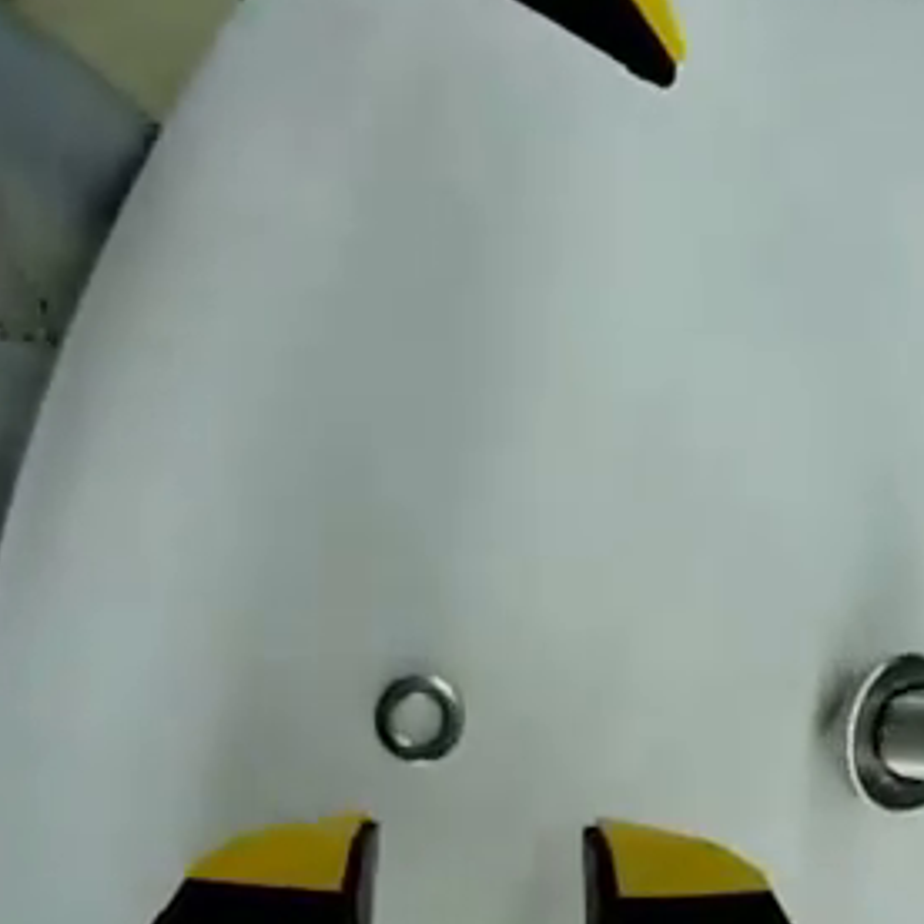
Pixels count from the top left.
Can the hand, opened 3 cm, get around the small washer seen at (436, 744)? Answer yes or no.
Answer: Yes
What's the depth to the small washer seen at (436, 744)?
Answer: Approx. 15.0 cm
